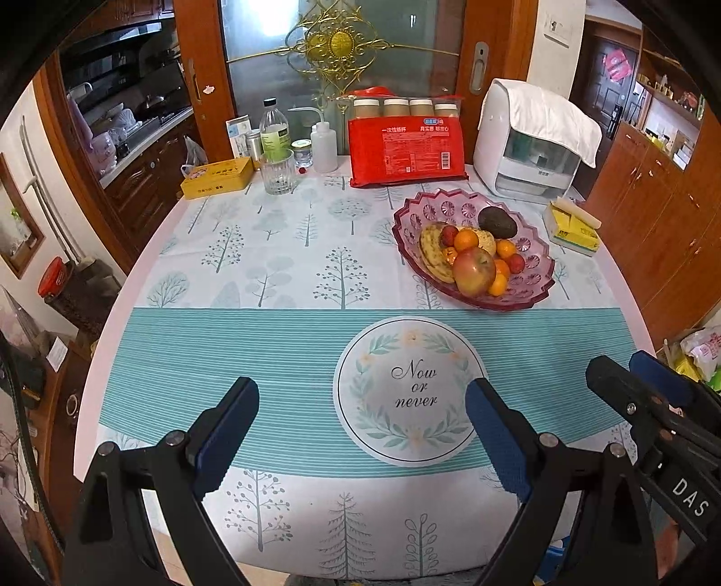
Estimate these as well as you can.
Between the spot at pixel (x=513, y=194) and the spot at pixel (x=201, y=343), which is at greater depth?
Answer:
The spot at pixel (x=513, y=194).
What's the depth to the spot at pixel (x=480, y=103)? Round it. Spell it out.
Answer:
Fifty-four centimetres.
Determine whether the spot at pixel (x=441, y=505) is located at a distance greater than 46 centimetres from the camera. Reply YES or NO.
Answer:
NO.
Next: the spot at pixel (x=395, y=96) or the spot at pixel (x=517, y=316), which is closer to the camera?
Answer:
The spot at pixel (x=517, y=316).
What's the distance to the spot at pixel (x=287, y=204) from the camera position? Round it. Spell it out.
Answer:
Fifty-five centimetres.
